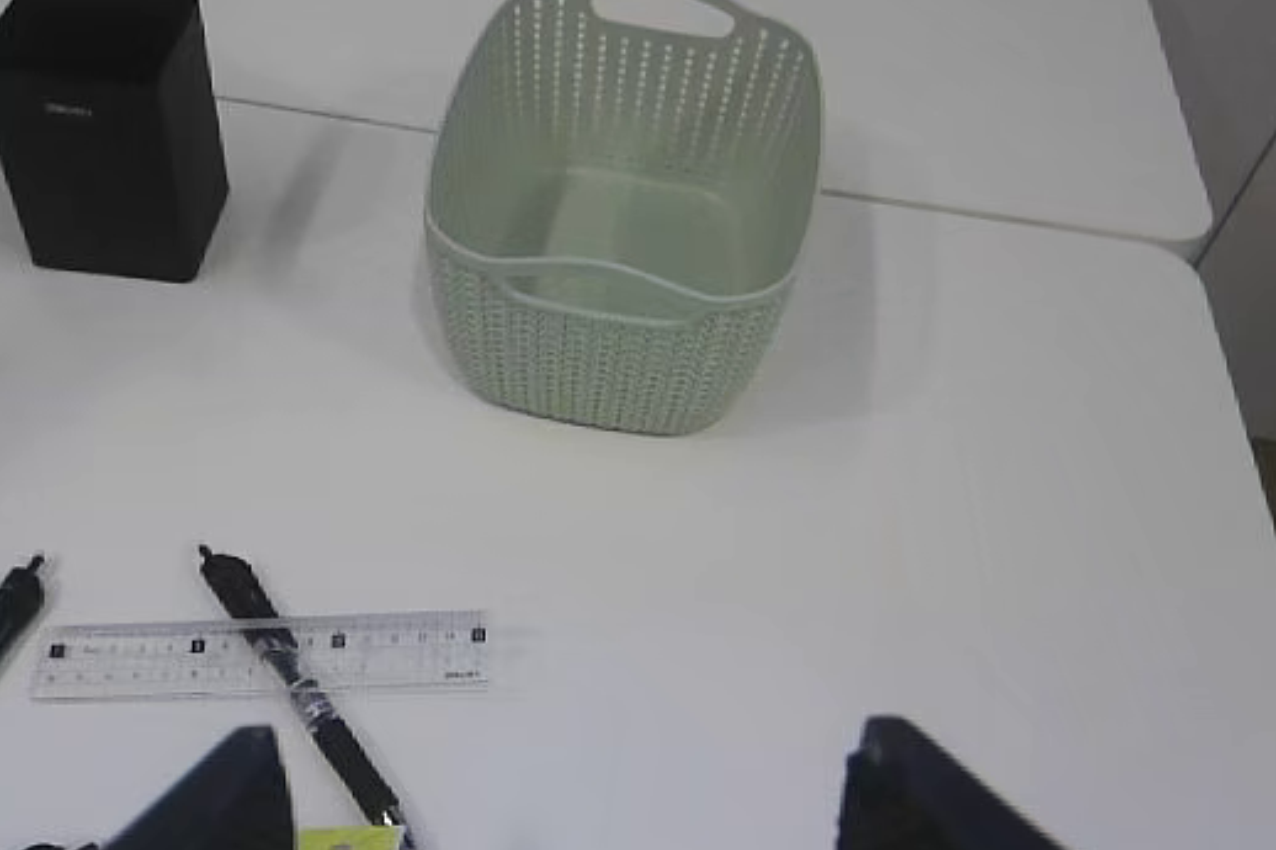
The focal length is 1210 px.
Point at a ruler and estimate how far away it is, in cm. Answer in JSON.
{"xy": [405, 649], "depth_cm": 44.3}
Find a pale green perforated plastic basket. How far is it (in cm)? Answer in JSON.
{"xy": [624, 178], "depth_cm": 62.7}
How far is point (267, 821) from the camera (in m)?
0.107
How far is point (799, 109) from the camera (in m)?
0.550
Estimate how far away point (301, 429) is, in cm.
51.0
